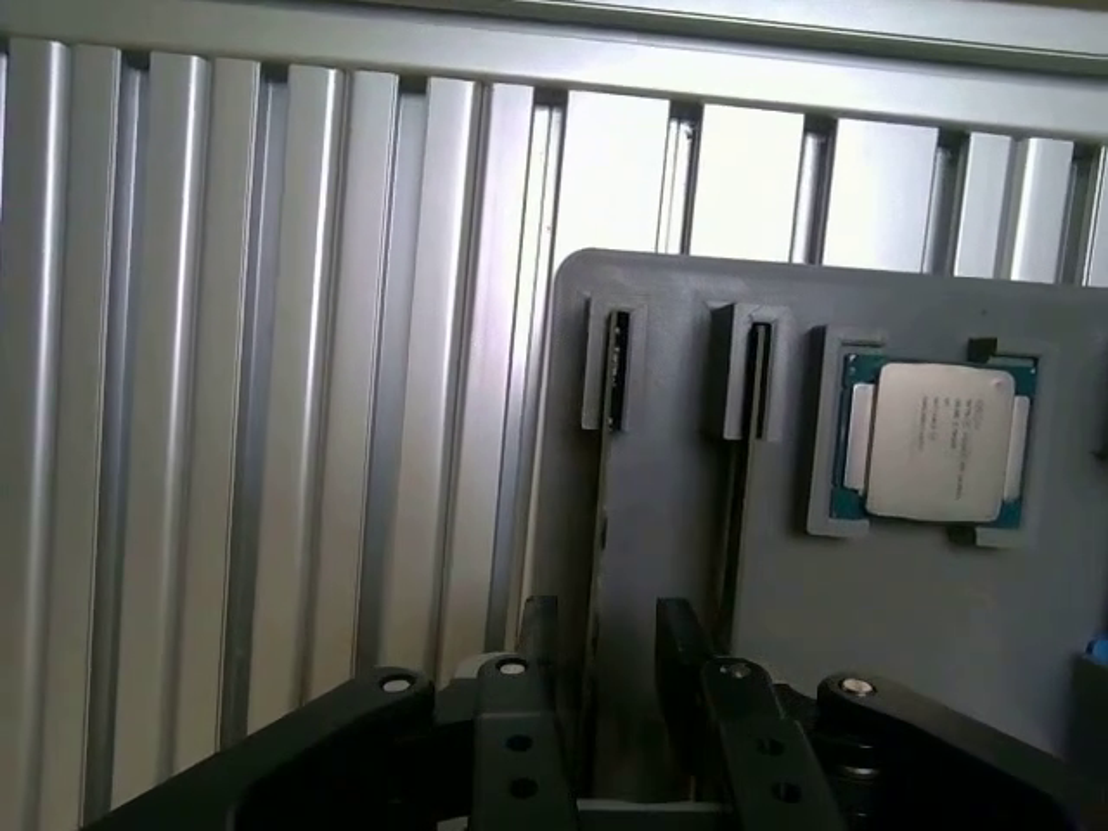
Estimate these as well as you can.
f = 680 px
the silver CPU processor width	0.048 meters
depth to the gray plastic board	0.195 meters
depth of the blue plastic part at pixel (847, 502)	0.185 meters
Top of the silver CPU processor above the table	0.024 meters
